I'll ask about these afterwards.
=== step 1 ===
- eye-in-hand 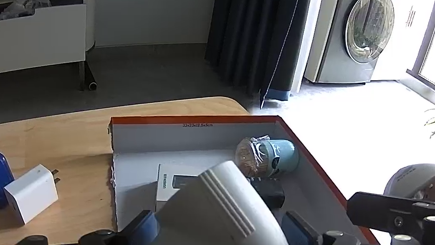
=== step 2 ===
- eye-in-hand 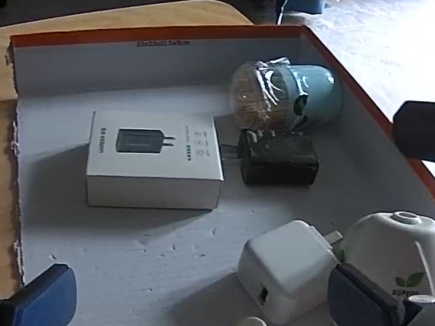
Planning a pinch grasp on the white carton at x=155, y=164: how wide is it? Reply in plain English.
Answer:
Maybe 7.6 cm.
